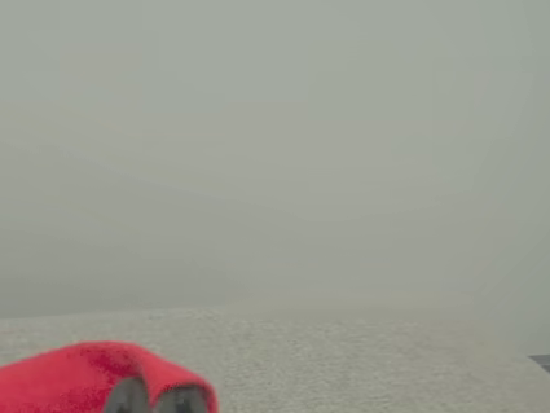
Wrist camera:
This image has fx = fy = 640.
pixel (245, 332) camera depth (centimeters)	32
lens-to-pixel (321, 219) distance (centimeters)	67
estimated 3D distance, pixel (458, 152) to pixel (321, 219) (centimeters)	15
